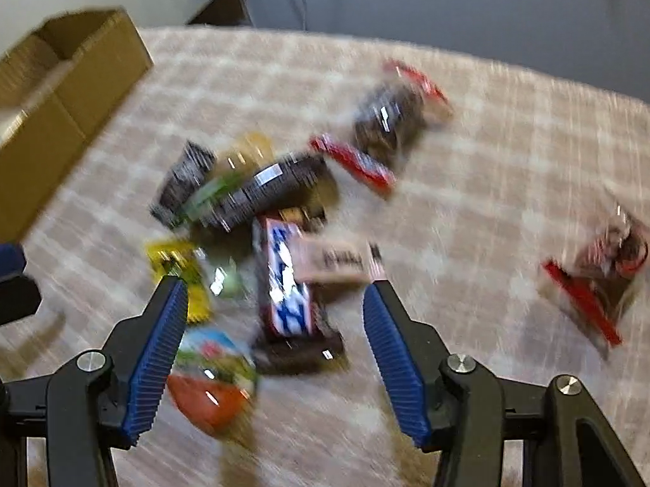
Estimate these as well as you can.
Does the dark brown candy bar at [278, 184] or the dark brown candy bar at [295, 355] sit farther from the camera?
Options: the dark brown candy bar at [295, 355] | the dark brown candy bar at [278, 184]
the dark brown candy bar at [278, 184]
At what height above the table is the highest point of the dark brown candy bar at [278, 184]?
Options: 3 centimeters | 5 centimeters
3 centimeters
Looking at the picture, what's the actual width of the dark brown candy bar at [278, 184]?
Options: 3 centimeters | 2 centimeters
2 centimeters
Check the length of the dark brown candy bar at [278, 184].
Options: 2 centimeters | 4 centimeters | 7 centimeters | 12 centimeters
7 centimeters
